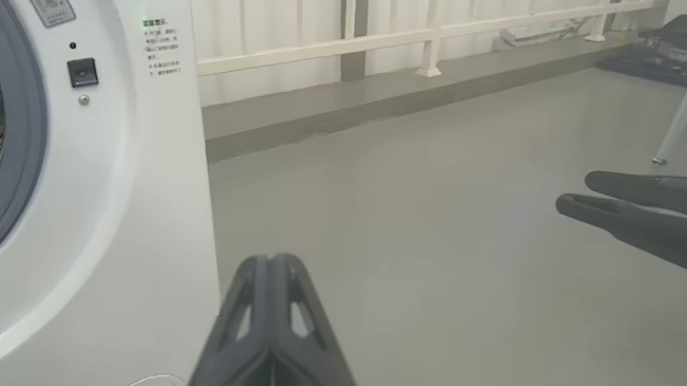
If I'm looking through this camera, how far away is the surface at (488, 122), in centimeters? Reply in plain English.

Along the camera's viewing axis, the surface at (488, 122) is 162 cm out.

What is the distance between the camera and the surface at (466, 327), in centimeters? Reply in plain English.

The surface at (466, 327) has a depth from the camera of 83 cm.

Find out if the surface at (632, 79) is farther than 100 cm from the camera

Yes.

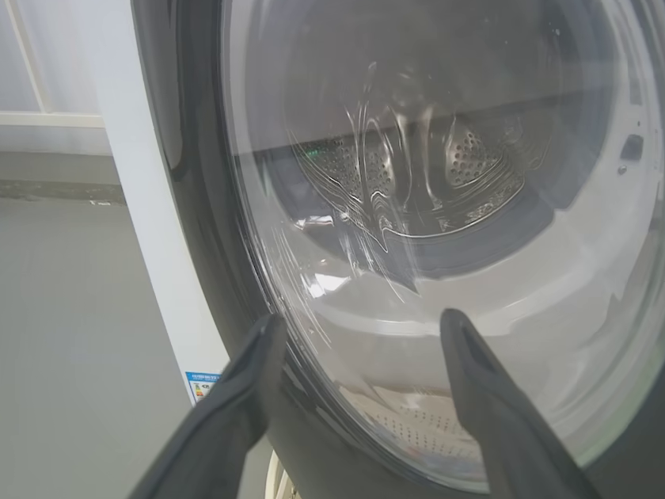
If I'm looking through this camera, how far away is the surface at (88, 190), in centimeters? Reply in plain English.

Along the camera's viewing axis, the surface at (88, 190) is 124 cm out.

What is the distance between the camera and the surface at (45, 334), in centimeters? Reply in plain English.

The surface at (45, 334) has a depth from the camera of 77 cm.

Find out if the surface at (71, 148) is farther than 300 cm from the camera

No.

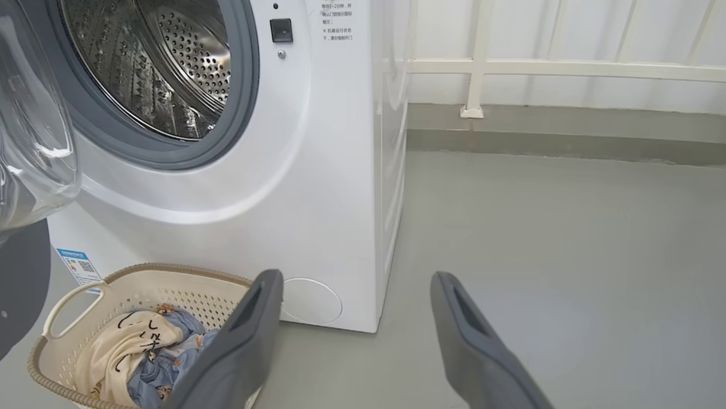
If I'm looking through this camera, how far away is the surface at (135, 36), in centimeters? Reply in plain English.

Along the camera's viewing axis, the surface at (135, 36) is 60 cm out.

What is the distance between the camera and the surface at (225, 0), in centimeters? Reply in plain English.

The surface at (225, 0) has a depth from the camera of 36 cm.

Find out if the surface at (262, 194) is farther than 20 cm from the camera

Yes.

